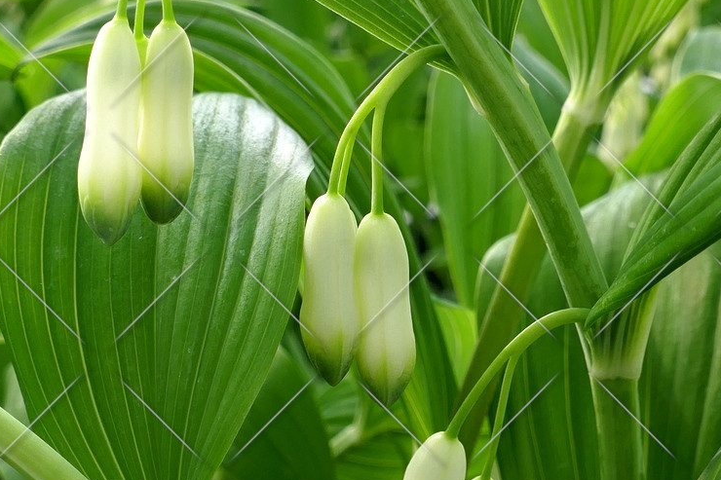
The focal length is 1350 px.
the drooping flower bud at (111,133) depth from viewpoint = 12.0 centimeters
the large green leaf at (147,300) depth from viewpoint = 14.5 centimeters
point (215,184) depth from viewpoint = 14.4 centimeters
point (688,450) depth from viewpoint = 15.9 centimeters
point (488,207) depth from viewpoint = 21.3 centimeters
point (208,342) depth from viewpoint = 14.2 centimeters
